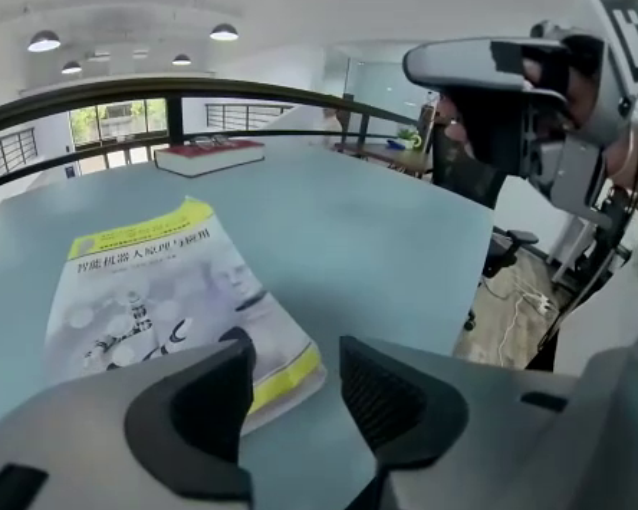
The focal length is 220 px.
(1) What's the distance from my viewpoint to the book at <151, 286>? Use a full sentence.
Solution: The book at <151, 286> sits 0.158 m from the camera.
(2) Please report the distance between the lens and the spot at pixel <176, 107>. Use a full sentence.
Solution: From the look of it, the spot at pixel <176, 107> is 0.611 m from the camera.
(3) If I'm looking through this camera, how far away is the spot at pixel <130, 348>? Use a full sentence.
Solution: The depth of the spot at pixel <130, 348> is 0.112 m.
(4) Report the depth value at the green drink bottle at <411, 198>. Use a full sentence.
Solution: The camera can't see the green drink bottle from here.
